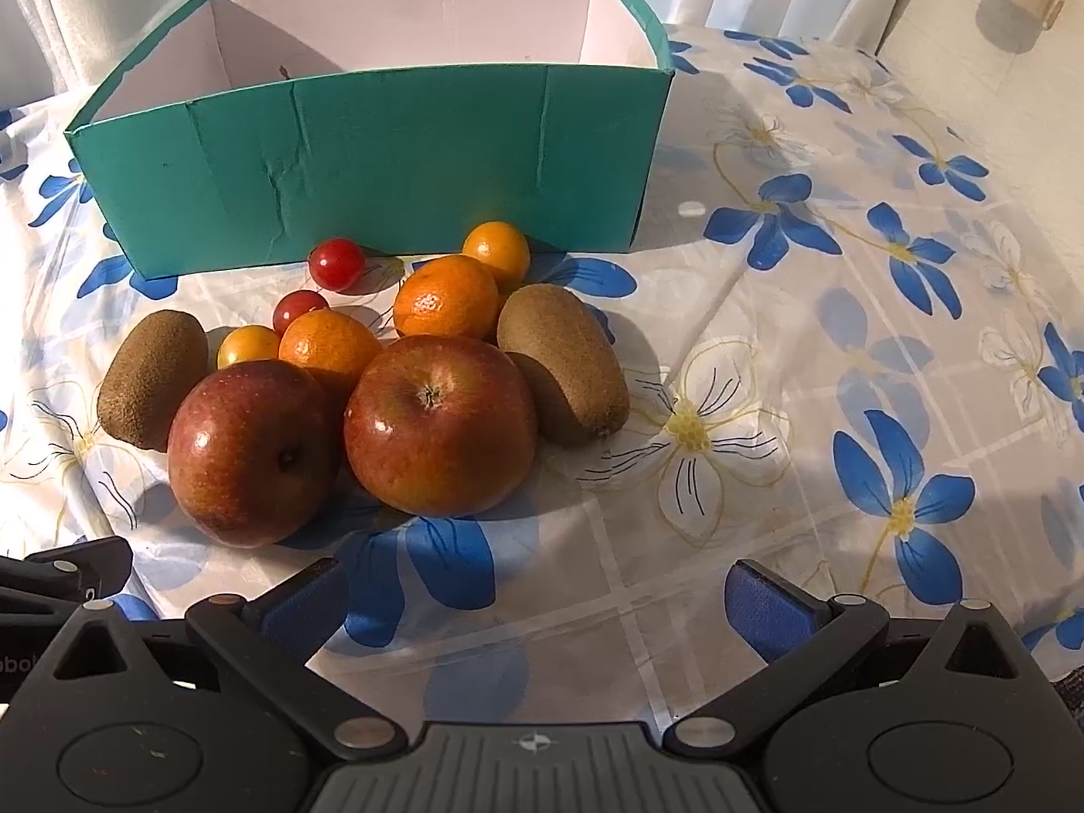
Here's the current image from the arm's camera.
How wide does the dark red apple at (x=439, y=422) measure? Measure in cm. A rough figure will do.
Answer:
6 cm.
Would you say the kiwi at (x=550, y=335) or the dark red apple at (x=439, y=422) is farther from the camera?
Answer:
The kiwi.
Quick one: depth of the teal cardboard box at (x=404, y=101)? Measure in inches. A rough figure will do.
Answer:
8 in.
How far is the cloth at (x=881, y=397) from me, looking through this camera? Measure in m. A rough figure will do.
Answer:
0.26 m.
